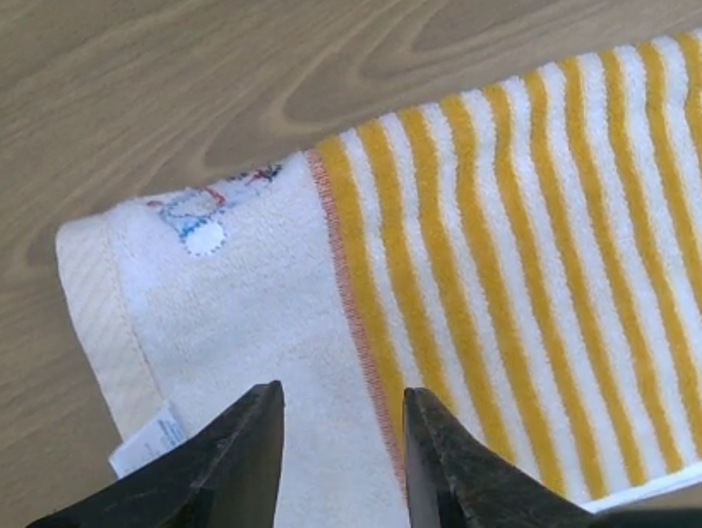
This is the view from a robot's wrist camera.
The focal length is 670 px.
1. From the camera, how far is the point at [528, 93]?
About 262 mm from the camera.
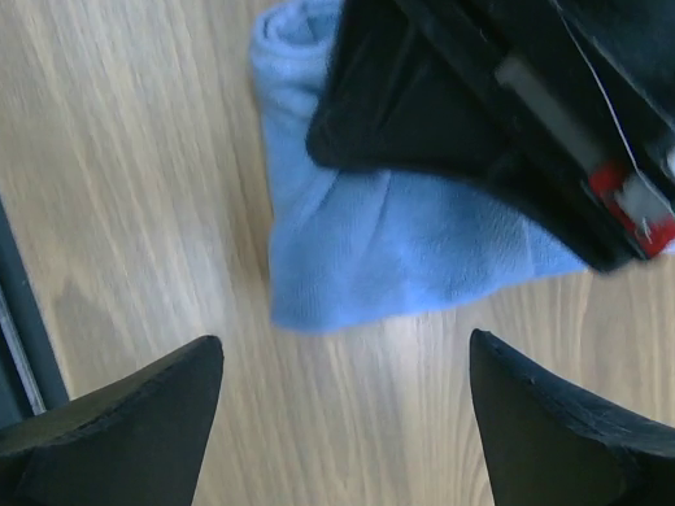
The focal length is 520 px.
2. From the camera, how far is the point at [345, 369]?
About 234 mm from the camera.
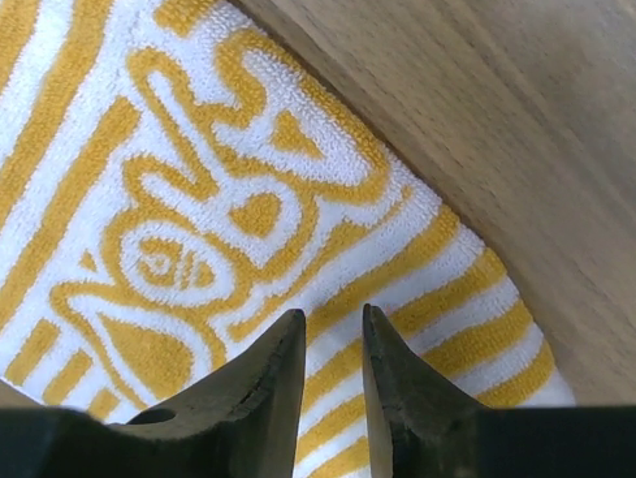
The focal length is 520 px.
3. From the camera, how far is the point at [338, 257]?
About 146 mm from the camera.
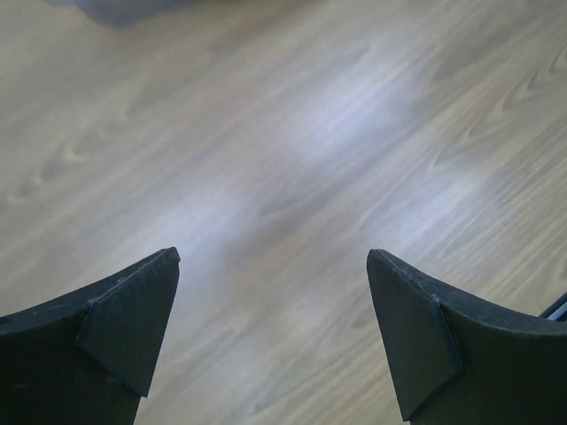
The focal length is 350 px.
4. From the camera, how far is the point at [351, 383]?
About 319 mm from the camera.
